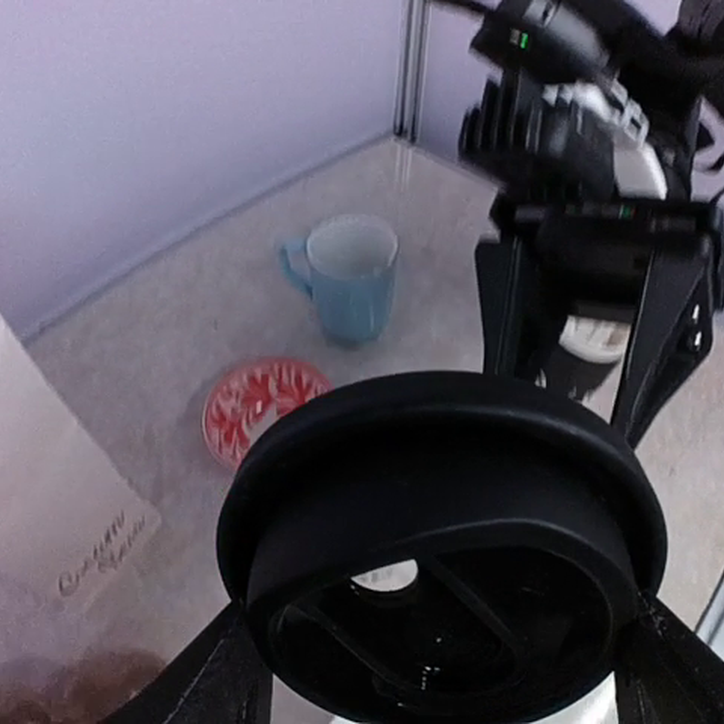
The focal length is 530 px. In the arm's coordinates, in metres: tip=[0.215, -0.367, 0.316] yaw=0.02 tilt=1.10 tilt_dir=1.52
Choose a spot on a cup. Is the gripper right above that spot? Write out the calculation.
Cup: pixel (349, 252)
Where the gripper would land: (439, 626)
Offset right in the picture ≈ -0.051 m
Offset up in the picture ≈ 0.373 m
Picture right, in the arm's axes = (cos(yaw), sin(yaw)) = (cos(0.02), sin(0.02)) = (1.000, 0.020)
Picture up, in the arm's axes = (-sin(yaw), cos(yaw)) = (-0.020, 1.000)
Move = offset right × picture right + offset up × picture up = -0.051 × (1.000, 0.020) + 0.373 × (-0.020, 1.000) = (-0.058, 0.372) m
Target = tip + move = (0.215, -0.367) + (-0.058, 0.372) = (0.157, 0.005) m
Distance to move = √((-0.058)² + 0.372²) = 0.376 m
Lined up (within 0.02 m)? 0.376 ≥ 0.02, so no
